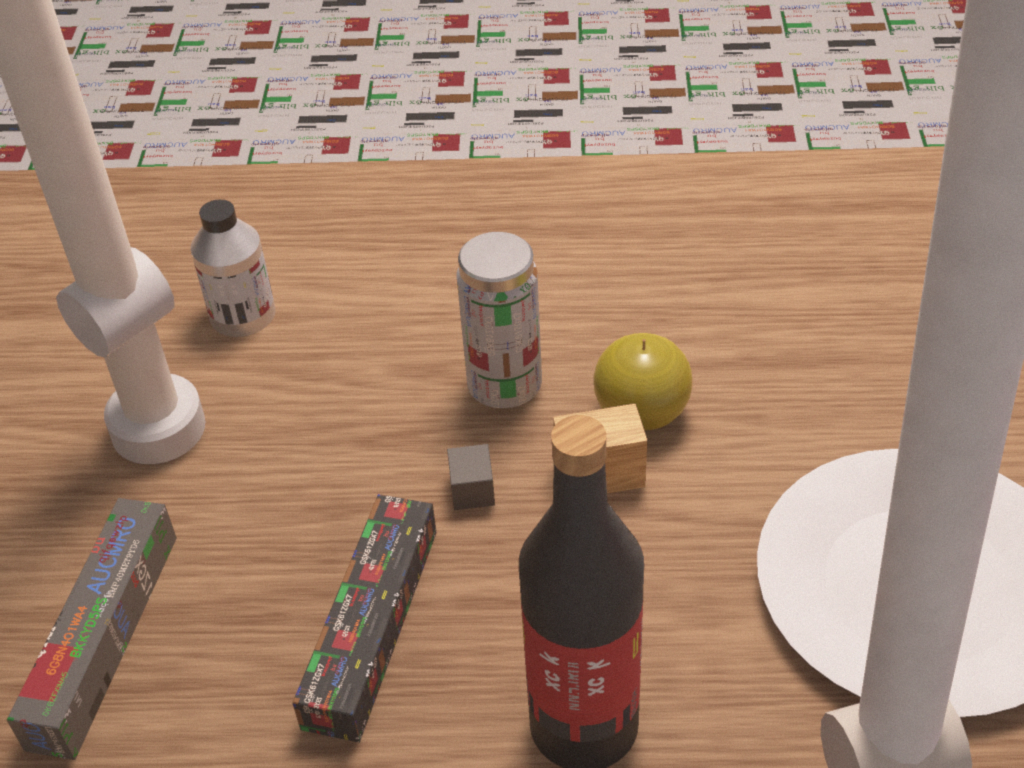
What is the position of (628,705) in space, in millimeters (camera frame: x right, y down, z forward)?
(76, 210, 929)

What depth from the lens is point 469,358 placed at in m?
1.172

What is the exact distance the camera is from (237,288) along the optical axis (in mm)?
1238

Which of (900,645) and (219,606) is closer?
(900,645)

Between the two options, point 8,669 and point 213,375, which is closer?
point 8,669

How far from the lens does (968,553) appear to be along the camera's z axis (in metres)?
0.658

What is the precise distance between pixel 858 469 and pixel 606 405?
0.671ft

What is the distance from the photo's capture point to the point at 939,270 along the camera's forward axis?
1.851ft

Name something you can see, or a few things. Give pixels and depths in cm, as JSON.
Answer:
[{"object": "bottle", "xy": [232, 272], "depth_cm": 122.4}, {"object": "block", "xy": [471, 477], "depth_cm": 110.9}]

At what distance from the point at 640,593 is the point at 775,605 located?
0.694 ft

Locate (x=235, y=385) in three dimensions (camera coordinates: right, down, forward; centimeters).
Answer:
(-24.0, 0.1, 123.6)

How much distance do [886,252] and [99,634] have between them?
77.0cm

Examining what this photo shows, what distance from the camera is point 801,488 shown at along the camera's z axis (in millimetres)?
1106

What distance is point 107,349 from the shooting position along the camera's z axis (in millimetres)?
1072

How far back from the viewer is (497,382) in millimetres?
1172

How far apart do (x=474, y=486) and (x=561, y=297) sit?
255mm

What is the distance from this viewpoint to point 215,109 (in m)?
2.864

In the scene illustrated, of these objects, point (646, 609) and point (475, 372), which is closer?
point (646, 609)
